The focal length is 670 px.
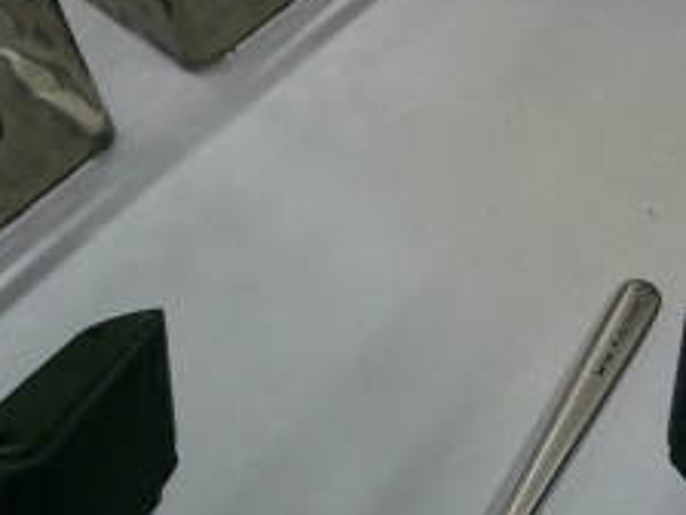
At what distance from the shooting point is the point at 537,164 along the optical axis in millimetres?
232

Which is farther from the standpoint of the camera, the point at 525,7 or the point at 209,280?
the point at 525,7

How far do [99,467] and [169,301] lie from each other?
0.14 m

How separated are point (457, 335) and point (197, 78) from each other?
0.14 m

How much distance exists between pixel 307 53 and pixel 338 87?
0.02 metres

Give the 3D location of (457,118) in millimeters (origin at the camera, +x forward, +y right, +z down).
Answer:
(243, 42, -50)

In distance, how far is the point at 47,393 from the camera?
0.07 meters

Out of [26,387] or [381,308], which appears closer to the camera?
[26,387]

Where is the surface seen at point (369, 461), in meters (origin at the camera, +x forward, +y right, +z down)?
(0.183, 0.007, 0.057)

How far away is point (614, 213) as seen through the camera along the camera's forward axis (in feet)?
0.73

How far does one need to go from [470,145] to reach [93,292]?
0.14m

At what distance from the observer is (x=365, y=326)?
0.20m

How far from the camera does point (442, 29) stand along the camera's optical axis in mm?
265

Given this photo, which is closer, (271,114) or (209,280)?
(209,280)

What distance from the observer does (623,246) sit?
21.5 centimetres

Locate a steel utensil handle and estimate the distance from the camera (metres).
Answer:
[555, 436], 0.184 metres

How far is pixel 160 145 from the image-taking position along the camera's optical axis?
23.9 centimetres

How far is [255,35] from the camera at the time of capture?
0.27 m
